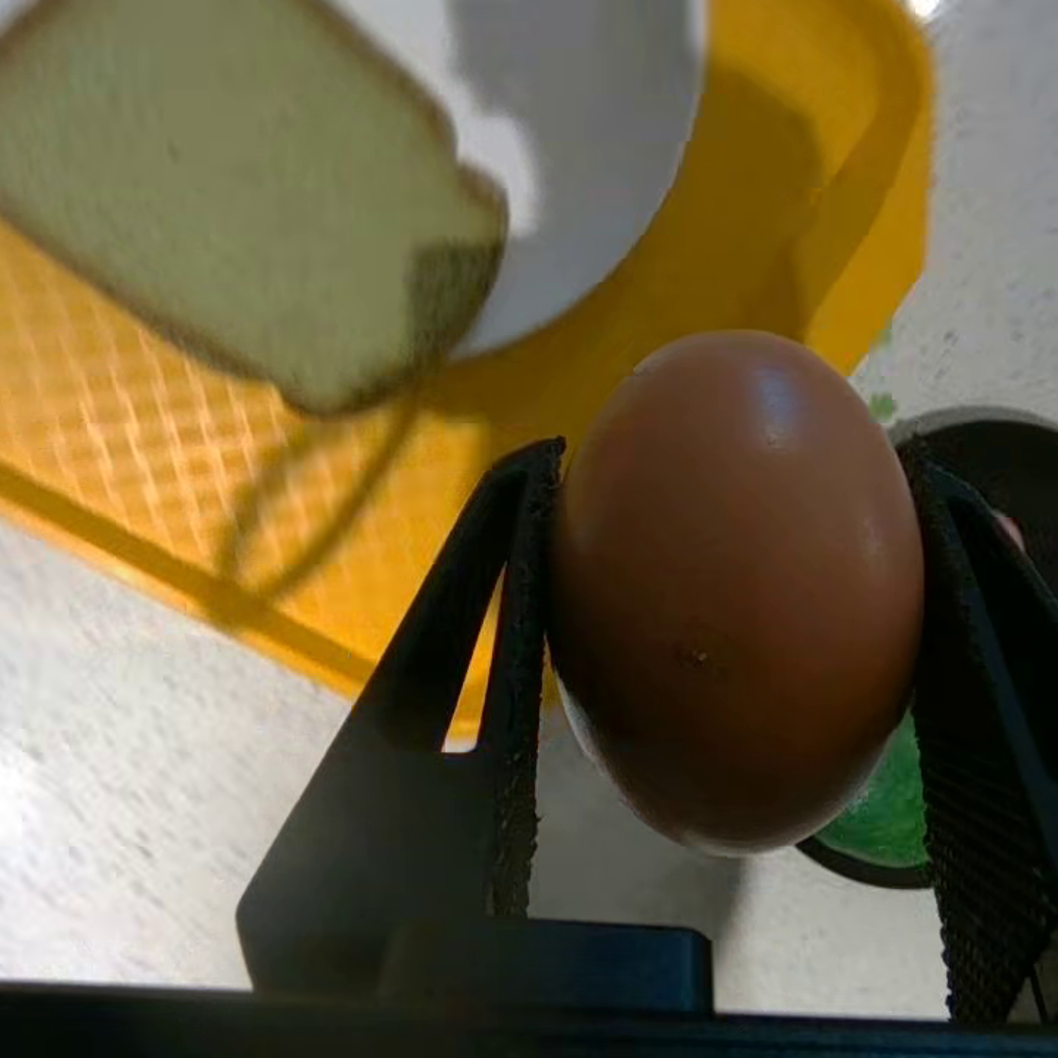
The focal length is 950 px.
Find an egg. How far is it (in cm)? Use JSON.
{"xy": [736, 589], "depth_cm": 8.7}
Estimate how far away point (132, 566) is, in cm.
29.3
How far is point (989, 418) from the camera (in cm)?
36.5
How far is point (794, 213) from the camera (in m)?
0.335
